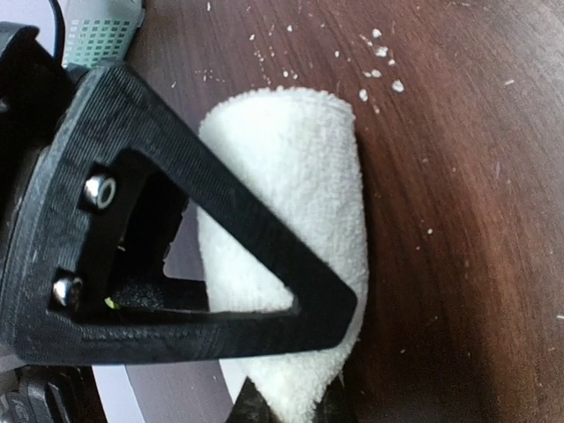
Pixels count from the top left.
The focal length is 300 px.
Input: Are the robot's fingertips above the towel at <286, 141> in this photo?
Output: No.
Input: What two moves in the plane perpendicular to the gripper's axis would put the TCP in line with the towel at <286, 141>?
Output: Left 0.1in, up 2.9in.
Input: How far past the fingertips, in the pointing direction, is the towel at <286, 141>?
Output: 0.4in.
